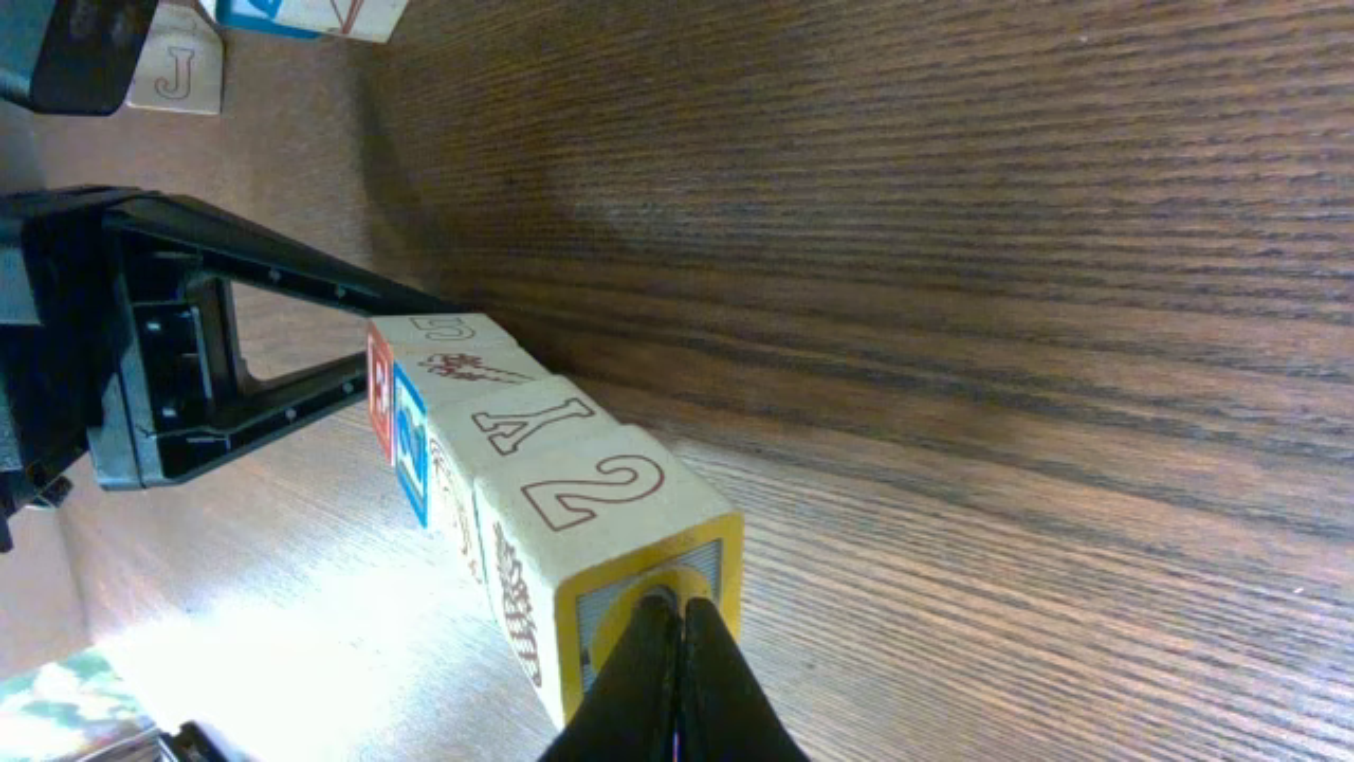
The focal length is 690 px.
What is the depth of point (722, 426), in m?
0.148
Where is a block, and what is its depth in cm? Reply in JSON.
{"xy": [608, 528], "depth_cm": 9.2}
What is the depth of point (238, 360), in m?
0.187
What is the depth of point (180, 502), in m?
0.424
